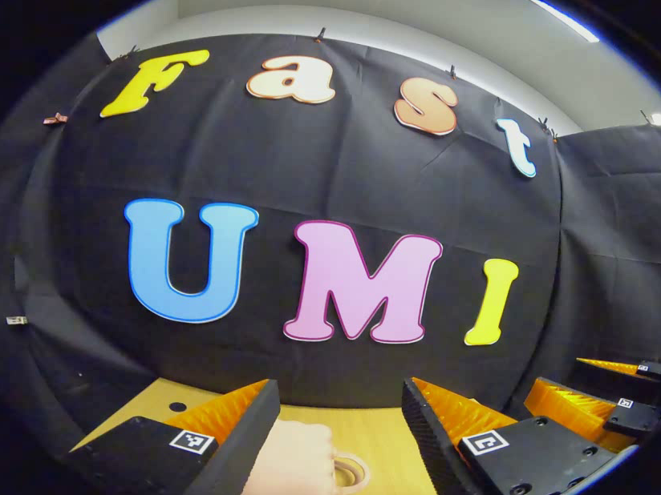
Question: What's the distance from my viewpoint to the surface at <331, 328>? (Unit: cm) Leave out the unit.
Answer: 53.8

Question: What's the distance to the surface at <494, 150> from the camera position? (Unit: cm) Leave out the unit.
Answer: 59.4

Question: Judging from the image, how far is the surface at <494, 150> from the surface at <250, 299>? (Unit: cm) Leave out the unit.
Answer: 79.9

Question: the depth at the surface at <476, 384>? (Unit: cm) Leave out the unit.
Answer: 55.9

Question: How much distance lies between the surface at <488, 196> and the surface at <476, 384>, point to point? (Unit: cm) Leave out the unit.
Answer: 60.8

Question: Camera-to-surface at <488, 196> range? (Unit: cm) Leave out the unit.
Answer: 57.1

